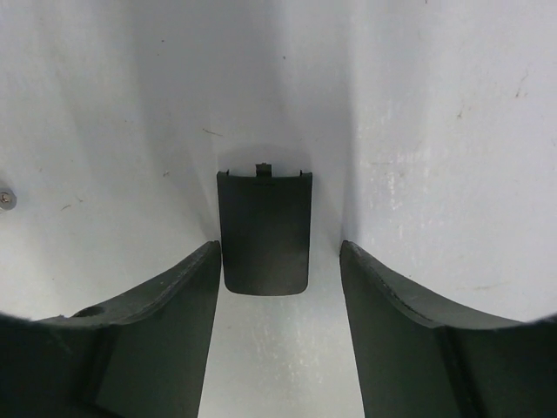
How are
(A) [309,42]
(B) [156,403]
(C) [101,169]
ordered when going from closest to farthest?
1. (B) [156,403]
2. (A) [309,42]
3. (C) [101,169]

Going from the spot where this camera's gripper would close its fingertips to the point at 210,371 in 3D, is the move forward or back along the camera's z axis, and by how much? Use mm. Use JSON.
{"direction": "forward", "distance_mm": 32}

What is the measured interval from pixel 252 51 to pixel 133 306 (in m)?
0.092

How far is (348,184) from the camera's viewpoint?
0.453 ft

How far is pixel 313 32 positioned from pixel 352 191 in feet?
0.199

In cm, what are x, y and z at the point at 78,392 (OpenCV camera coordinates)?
(-3.1, 2.7, 5.1)

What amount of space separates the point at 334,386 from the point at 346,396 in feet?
0.035

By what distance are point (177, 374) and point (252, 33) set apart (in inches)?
4.29

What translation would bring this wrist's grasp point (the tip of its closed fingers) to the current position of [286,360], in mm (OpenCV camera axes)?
(4, 61, 27)

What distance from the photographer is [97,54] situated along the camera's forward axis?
0.399 feet

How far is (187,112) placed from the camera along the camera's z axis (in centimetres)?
12.9

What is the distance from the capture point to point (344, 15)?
115 mm

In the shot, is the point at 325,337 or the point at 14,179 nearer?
the point at 14,179

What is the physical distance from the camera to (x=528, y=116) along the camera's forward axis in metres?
0.126

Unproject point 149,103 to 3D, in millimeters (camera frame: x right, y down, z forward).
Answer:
(-50, -41, 128)

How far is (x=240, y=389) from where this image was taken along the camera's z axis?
0.186 meters

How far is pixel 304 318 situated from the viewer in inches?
6.51

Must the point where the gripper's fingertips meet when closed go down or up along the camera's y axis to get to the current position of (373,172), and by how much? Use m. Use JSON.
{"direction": "up", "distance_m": 0.032}

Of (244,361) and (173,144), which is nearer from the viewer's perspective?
(173,144)

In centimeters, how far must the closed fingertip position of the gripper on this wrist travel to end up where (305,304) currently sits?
3.3

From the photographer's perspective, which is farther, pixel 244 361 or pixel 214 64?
pixel 244 361

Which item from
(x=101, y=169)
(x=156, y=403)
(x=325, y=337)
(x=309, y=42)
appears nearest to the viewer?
(x=156, y=403)

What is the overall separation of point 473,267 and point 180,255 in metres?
0.132

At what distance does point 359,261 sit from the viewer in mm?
116

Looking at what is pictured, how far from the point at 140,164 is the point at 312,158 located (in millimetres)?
69

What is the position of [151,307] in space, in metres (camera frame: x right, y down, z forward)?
(-0.030, 0.023, 0.079)

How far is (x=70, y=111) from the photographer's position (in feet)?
0.426
